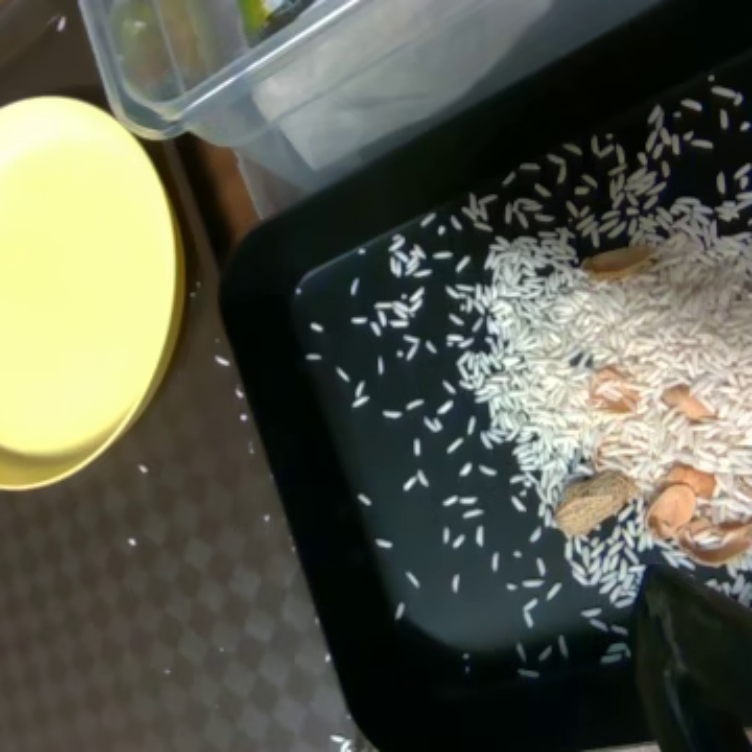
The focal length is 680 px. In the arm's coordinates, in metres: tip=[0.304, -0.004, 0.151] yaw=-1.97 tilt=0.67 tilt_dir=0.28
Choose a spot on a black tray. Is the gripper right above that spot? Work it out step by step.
Black tray: pixel (441, 696)
Spot straight below the gripper: (492, 507)
Error right in the picture ~ -0.019 m
Error up in the picture ~ -0.068 m
Picture right, in the arm's axes = (cos(yaw), sin(yaw)) = (cos(-1.97), sin(-1.97)) = (-0.389, -0.921)
Picture up, in the arm's axes = (-sin(yaw), cos(yaw)) = (0.921, -0.389)
Move = error right * picture right + error up * picture up = -0.019 * (-0.389, -0.921) + (-0.068) * (0.921, -0.389) = (-0.055, 0.044) m
Goal = tip + move = (0.304, -0.004) + (-0.055, 0.044) = (0.249, 0.040) m
Length of the move = sqrt((-0.055)**2 + 0.044**2) = 0.070 m
Lined up (within 0.02 m)? 0.070 >= 0.02, so no
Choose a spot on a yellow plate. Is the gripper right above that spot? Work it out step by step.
Yellow plate: pixel (36, 283)
Spot straight below the gripper: (492, 507)
Error right in the picture ~ -0.216 m
Error up in the picture ~ 0.096 m
Picture right, in the arm's axes = (cos(yaw), sin(yaw)) = (cos(-1.97), sin(-1.97)) = (-0.389, -0.921)
Picture up, in the arm's axes = (-sin(yaw), cos(yaw)) = (0.921, -0.389)
Move = error right * picture right + error up * picture up = -0.216 * (-0.389, -0.921) + 0.096 * (0.921, -0.389) = (0.172, 0.162) m
Goal = tip + move = (0.304, -0.004) + (0.172, 0.162) = (0.476, 0.158) m
Length of the move = sqrt(0.172**2 + 0.162**2) = 0.236 m
Lined up (within 0.02 m)? 0.236 >= 0.02, so no
